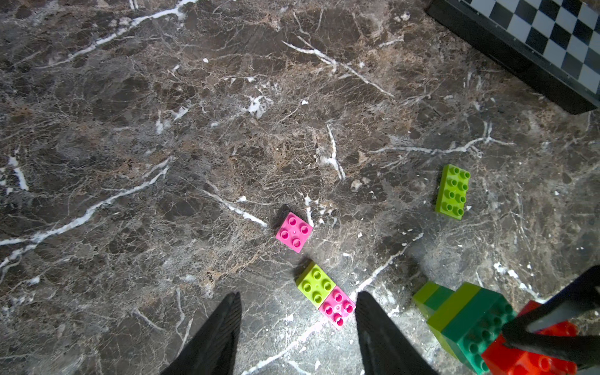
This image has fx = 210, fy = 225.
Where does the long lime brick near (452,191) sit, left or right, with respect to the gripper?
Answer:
Right.
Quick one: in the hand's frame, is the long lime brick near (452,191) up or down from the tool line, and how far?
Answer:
Down 48 millimeters.
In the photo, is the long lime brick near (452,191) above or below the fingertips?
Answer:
Above.
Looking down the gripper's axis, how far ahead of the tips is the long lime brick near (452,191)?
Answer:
181 millimeters.
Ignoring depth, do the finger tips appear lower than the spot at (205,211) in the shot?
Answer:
Yes.
